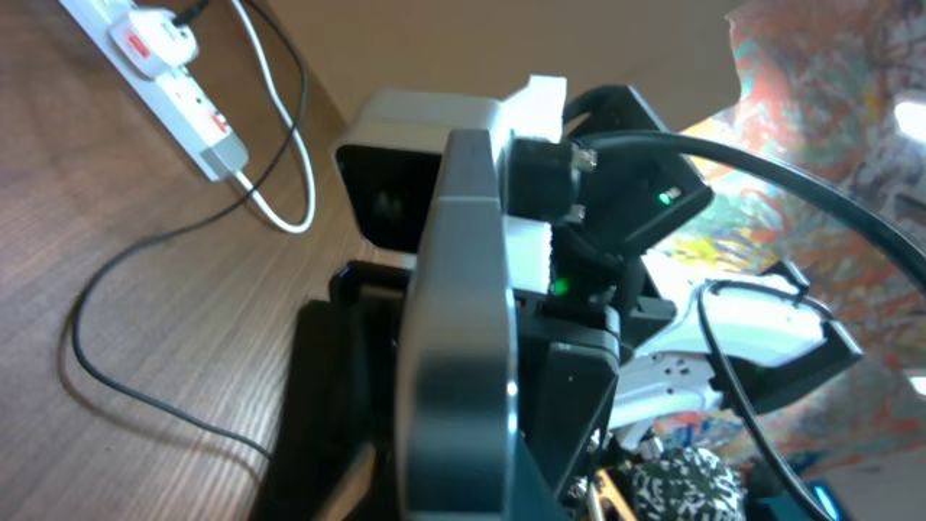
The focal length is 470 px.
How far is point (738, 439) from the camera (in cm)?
300.3
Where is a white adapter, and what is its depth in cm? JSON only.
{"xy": [159, 78], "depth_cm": 41.0}
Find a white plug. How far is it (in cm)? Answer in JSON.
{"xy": [159, 45], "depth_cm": 38.8}
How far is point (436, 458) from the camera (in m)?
0.052
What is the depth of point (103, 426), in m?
0.279
